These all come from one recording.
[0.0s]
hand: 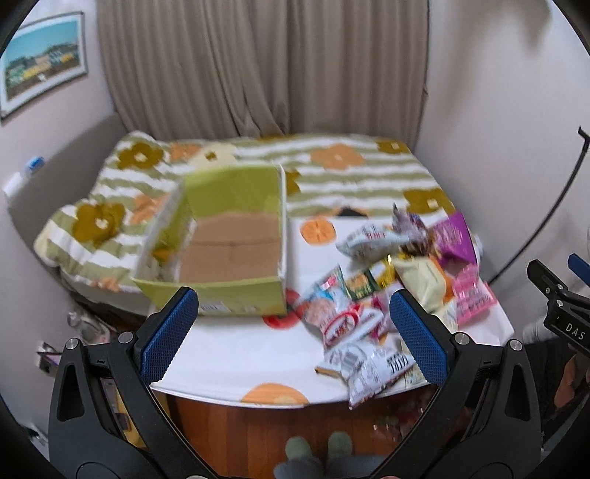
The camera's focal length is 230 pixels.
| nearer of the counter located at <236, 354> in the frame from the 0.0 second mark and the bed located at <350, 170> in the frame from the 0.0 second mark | the counter |
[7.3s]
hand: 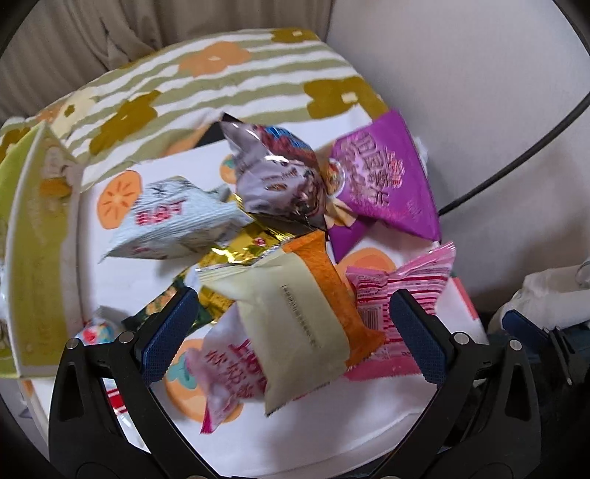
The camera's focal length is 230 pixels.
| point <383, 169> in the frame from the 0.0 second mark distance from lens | 1.093 meters |
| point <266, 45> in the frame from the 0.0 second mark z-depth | 1.036 meters |
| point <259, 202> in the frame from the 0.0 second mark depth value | 0.560 meters |
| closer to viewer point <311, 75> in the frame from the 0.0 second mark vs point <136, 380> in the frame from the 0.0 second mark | point <136, 380> in the frame from the 0.0 second mark |
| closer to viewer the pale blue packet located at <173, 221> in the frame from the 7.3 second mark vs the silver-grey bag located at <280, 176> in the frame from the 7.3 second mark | the pale blue packet |
